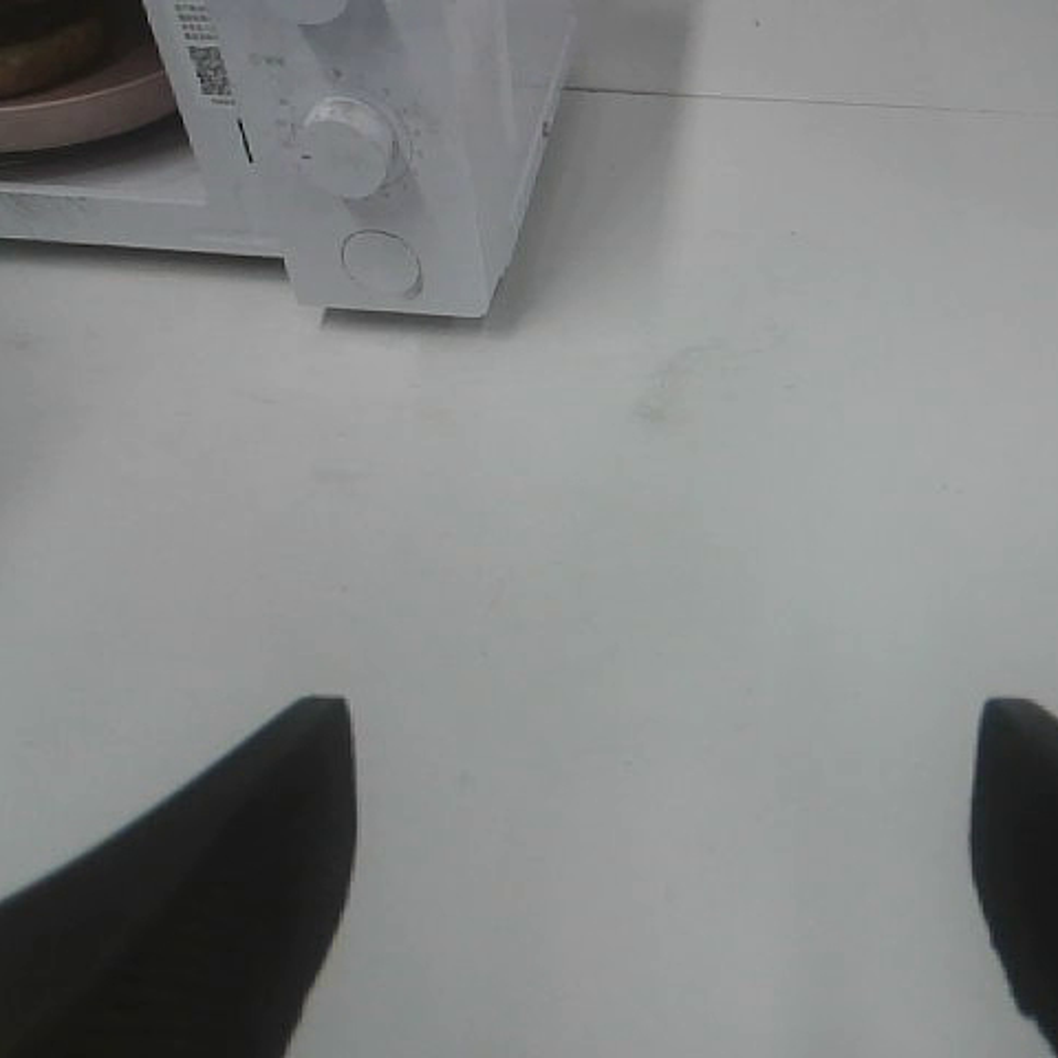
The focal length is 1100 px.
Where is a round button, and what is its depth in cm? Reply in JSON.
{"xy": [347, 137], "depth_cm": 43.9}
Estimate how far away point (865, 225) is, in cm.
60.1
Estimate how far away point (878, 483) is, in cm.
47.3
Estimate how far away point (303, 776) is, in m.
0.100
